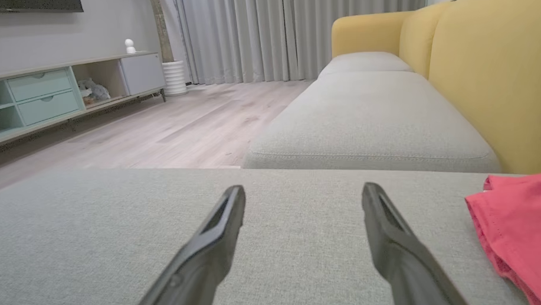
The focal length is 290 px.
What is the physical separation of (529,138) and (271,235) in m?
0.548

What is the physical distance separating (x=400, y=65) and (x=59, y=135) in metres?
2.446

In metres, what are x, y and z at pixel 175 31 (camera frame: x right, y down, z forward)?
(-1.181, -1.514, 3.868)

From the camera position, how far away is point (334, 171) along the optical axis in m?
0.448

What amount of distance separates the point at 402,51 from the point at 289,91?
1.178m

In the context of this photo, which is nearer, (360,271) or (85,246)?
(360,271)

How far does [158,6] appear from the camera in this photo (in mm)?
3200

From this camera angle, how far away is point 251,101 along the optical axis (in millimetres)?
2773

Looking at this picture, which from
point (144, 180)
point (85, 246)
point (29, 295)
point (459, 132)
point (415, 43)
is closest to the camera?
point (29, 295)

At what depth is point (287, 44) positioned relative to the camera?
3588mm

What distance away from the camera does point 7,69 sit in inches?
81.81

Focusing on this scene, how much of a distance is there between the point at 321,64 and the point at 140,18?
203.2cm

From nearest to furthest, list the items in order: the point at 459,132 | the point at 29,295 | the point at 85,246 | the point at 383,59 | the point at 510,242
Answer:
the point at 510,242
the point at 29,295
the point at 85,246
the point at 459,132
the point at 383,59

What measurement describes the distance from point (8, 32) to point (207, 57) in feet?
6.989

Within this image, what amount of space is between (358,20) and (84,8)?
2.337 m

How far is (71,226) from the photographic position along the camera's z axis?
36.1cm

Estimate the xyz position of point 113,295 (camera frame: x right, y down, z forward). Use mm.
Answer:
(-131, 120, 248)

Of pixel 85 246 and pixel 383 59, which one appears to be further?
pixel 383 59

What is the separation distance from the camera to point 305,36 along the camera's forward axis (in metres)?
3.492

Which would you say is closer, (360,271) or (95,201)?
(360,271)

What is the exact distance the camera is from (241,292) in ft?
0.752

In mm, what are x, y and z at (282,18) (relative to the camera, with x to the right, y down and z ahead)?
(154, -1570, 3495)

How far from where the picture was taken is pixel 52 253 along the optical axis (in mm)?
315
